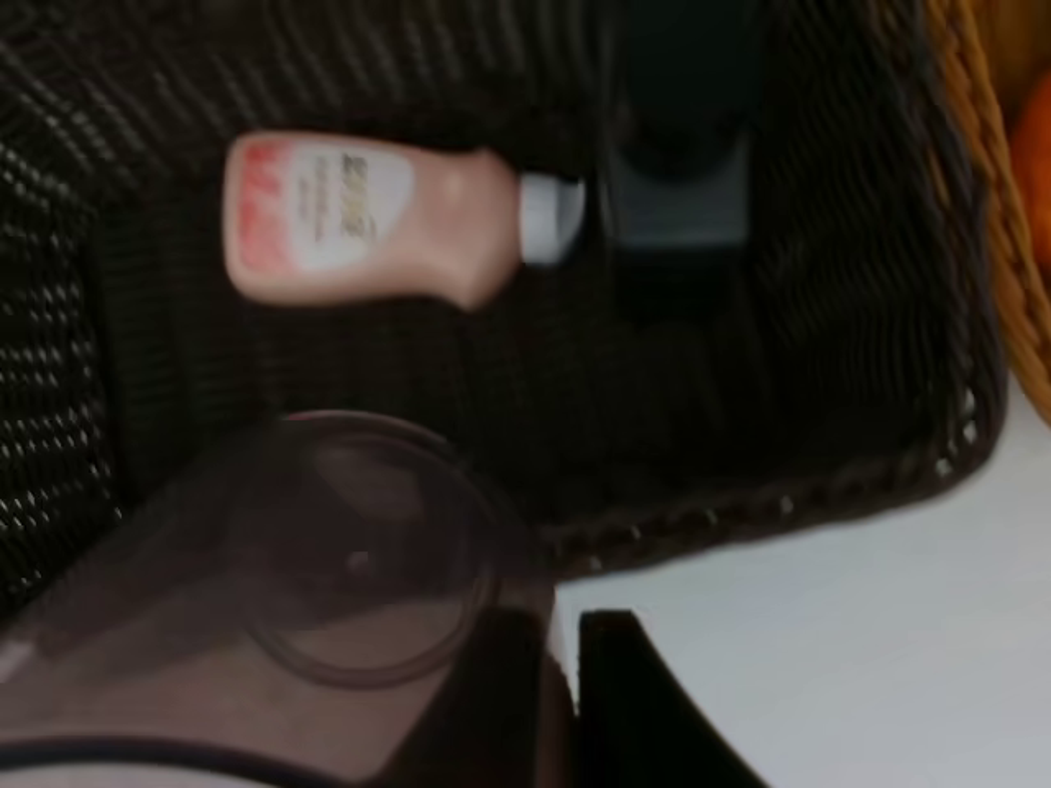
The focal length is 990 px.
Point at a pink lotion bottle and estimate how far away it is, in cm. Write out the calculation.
Position in the image: (334, 220)
Edge pixels: (223, 217), (579, 226)
Apparent size = sqrt((579 - 223)^2 + (226 - 217)^2) = 356 px
Physical size: about 11.0 cm
Depth = focal length * physical size / apparent size = 990 * 11.0 / 356 = 30.6 cm
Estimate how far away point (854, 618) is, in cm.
32.1
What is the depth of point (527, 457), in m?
0.327
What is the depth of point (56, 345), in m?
0.325
